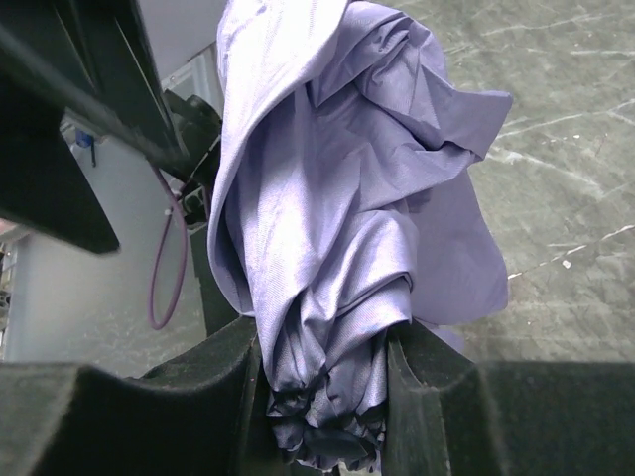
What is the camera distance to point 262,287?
9.2 cm

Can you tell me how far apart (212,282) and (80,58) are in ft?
1.305

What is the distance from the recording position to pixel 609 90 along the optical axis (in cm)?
38.8

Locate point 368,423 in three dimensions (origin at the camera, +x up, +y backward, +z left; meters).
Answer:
(-0.040, -0.091, -0.011)

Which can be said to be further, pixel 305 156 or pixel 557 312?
pixel 557 312

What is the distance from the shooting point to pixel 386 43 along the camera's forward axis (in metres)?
0.114

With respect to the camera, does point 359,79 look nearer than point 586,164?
Yes

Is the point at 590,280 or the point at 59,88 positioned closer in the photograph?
the point at 59,88

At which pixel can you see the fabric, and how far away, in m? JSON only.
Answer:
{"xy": [351, 179], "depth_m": 0.104}

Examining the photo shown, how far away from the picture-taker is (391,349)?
0.086 meters

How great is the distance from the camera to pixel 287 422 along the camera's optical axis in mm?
96

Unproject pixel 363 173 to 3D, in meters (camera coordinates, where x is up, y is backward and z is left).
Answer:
(0.016, -0.106, -0.012)

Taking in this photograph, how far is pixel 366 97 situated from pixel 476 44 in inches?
17.60

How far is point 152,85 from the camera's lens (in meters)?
0.178

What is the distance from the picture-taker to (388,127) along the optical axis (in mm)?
114

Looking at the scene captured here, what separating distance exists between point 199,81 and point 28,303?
0.448 m

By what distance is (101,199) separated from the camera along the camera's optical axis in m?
0.726

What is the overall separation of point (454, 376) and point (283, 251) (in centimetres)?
4.2
